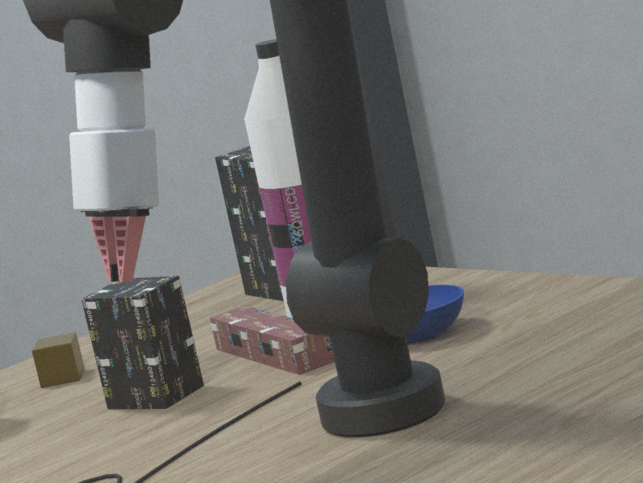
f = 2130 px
> What's the camera's distance to the block at (58, 360) (feet)?
roughly 7.7 ft
> Point (157, 365) vs point (625, 73): is the first one farther from the camera?
no
> What distance separates the box at (270, 340) from the camera (feet)?
roughly 7.3 ft
> Estimate depth: point (239, 241). Report lengths in feet.
roughly 8.3 ft
> Let me know whether point (267, 285) is farther from the camera than 20 ft.
no
